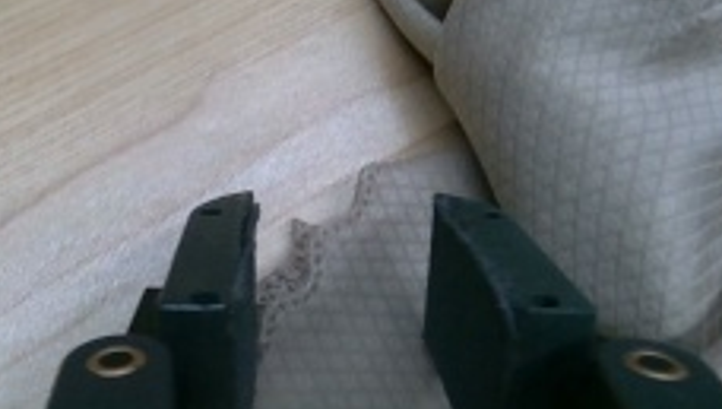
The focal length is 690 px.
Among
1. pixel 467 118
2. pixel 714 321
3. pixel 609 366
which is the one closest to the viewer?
pixel 609 366

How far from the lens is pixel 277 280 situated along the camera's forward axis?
0.106 meters

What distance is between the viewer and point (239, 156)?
0.401 ft

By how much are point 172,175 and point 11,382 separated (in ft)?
0.140

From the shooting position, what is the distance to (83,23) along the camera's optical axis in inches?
5.03

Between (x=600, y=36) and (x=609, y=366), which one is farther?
(x=600, y=36)

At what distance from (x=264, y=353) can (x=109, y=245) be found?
0.036 meters

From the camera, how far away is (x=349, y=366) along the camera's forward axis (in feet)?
0.308

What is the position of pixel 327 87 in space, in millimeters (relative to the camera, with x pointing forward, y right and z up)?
(132, -7, 22)

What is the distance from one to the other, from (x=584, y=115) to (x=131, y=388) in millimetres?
72

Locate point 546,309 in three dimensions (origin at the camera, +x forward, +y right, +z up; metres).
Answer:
(0.074, 0.019, -0.011)

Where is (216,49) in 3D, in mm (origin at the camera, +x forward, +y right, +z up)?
(131, -28, 30)

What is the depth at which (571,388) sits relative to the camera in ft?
0.245

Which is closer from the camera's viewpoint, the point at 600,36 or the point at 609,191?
the point at 609,191

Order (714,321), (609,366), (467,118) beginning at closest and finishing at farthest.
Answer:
(609,366) → (714,321) → (467,118)

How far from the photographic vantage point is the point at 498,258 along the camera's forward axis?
8.3cm

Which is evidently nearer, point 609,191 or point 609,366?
point 609,366

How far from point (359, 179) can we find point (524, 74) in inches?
1.36

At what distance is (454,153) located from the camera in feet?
0.429

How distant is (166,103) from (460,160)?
5.5 cm

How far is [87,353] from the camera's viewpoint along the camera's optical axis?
0.065 m

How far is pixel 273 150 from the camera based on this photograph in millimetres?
124
